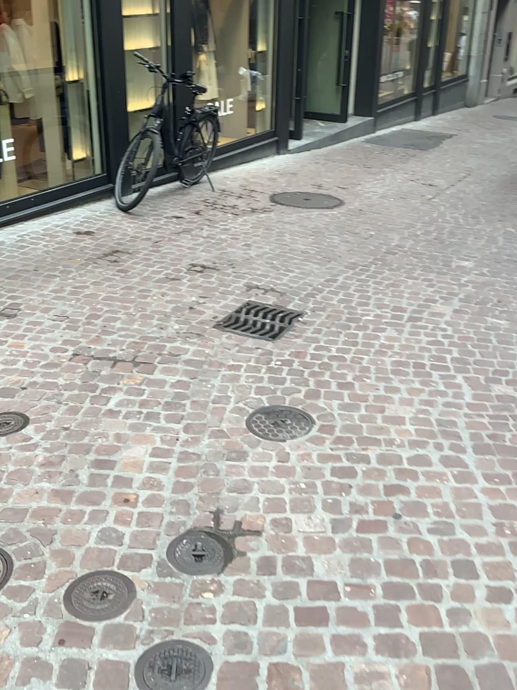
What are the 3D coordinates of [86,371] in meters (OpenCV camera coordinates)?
(-0.83, 0.13, 3.67)

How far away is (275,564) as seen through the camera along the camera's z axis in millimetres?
2434

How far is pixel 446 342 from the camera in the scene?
4.07 metres

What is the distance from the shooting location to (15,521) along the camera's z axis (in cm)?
259

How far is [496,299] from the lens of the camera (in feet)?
15.3

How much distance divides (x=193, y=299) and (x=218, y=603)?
8.45 ft

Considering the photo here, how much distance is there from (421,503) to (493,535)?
10.5 inches

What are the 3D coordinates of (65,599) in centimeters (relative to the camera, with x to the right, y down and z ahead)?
(-57, 74, 227)

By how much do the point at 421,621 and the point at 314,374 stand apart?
1.63 metres

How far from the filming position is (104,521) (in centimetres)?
261

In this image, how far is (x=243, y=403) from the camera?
135 inches

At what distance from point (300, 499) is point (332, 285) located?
2389 millimetres

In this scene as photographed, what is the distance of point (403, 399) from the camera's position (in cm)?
346

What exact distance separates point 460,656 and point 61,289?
11.0 ft

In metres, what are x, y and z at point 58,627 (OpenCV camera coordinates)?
(-0.56, 0.79, 2.17)

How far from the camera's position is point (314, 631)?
2.17 metres

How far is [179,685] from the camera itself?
2004 millimetres
